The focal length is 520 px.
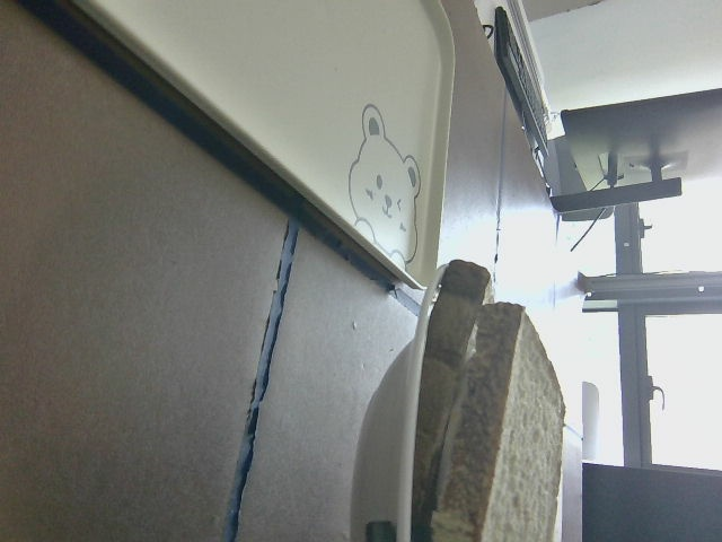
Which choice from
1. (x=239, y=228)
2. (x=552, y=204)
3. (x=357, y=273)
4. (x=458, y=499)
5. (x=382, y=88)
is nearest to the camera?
(x=458, y=499)

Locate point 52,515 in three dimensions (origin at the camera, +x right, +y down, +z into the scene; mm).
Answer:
(-96, 76, 162)

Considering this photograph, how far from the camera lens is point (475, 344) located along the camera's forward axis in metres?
0.176

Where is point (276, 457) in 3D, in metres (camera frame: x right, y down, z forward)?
(-0.041, 0.090, 0.254)

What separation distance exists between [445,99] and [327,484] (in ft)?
1.137

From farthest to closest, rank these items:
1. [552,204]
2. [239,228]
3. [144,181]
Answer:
1. [552,204]
2. [239,228]
3. [144,181]

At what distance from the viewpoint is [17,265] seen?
15.8 cm

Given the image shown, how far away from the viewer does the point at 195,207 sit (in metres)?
0.221

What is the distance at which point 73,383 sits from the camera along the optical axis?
171 millimetres

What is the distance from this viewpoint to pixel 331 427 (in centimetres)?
29.6

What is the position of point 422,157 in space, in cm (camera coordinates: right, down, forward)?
(5.1, -9.7, 43.7)

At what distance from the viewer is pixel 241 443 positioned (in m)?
0.235

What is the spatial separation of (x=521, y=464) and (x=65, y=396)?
0.487ft

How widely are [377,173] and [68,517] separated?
268mm

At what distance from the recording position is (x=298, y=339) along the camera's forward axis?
27.6cm

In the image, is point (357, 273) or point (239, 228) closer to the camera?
point (239, 228)

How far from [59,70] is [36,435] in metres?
0.117

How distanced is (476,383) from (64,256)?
14.0 centimetres

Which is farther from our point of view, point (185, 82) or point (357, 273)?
point (357, 273)

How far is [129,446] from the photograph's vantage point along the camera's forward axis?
187mm

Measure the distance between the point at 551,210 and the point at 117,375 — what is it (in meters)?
0.880

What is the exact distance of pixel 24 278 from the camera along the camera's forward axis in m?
0.159

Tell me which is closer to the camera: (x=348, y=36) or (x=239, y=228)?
(x=239, y=228)
